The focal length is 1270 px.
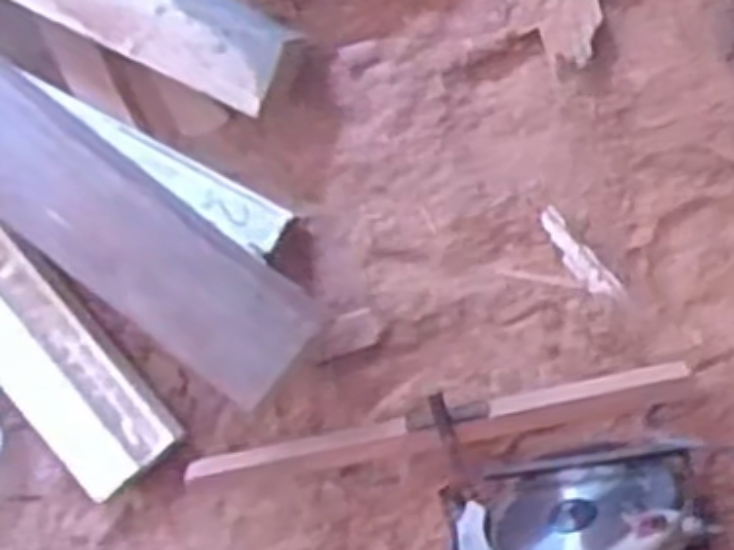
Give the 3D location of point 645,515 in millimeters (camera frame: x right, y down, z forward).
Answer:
(237, 207, 1065)

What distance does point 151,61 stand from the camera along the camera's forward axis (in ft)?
3.678

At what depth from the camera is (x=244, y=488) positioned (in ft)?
4.352

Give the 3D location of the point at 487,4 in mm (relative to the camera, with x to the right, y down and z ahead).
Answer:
(112, -249, 1170)

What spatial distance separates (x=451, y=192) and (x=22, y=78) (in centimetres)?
37.1

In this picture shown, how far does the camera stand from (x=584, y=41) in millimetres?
1102

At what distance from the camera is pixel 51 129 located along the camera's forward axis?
114.0cm

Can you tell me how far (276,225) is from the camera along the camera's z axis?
1.178 meters

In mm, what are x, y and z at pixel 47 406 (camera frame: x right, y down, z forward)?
(-281, 120, 1261)

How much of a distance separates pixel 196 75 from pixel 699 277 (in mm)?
480

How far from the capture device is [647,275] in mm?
1162

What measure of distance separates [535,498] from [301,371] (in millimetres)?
252

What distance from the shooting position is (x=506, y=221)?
1171 millimetres

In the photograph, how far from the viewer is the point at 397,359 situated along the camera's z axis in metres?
1.230

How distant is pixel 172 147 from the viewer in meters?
1.195
